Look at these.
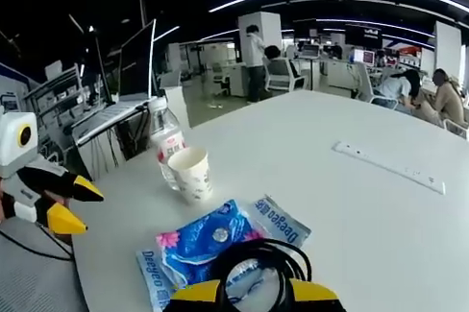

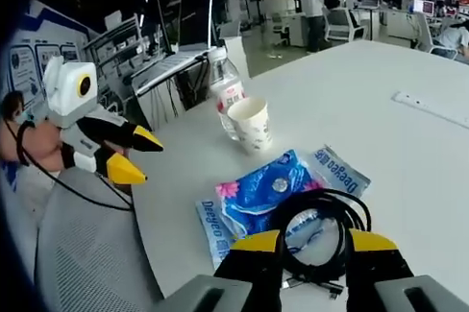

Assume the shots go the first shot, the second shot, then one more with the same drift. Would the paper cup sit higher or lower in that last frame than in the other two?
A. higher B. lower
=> A
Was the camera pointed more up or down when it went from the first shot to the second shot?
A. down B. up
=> A
